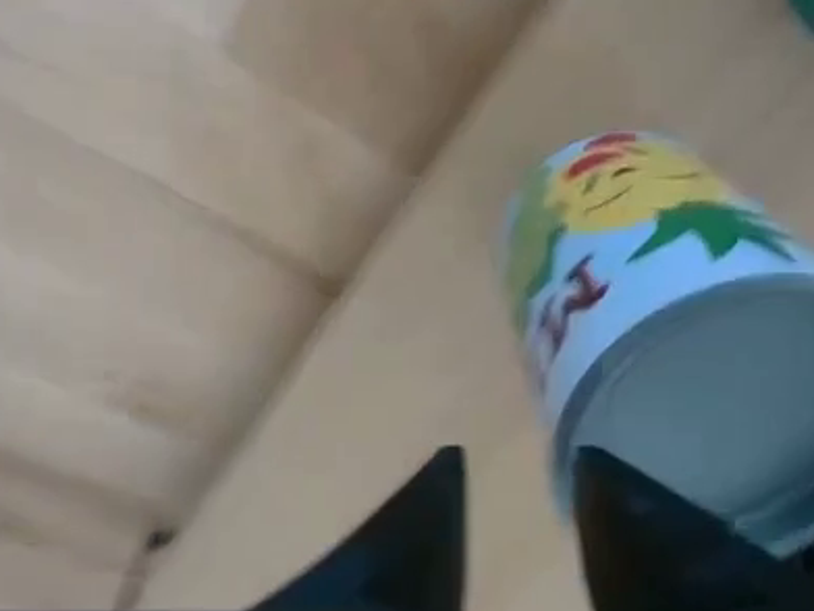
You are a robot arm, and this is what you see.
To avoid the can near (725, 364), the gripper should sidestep left.
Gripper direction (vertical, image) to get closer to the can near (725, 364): up.
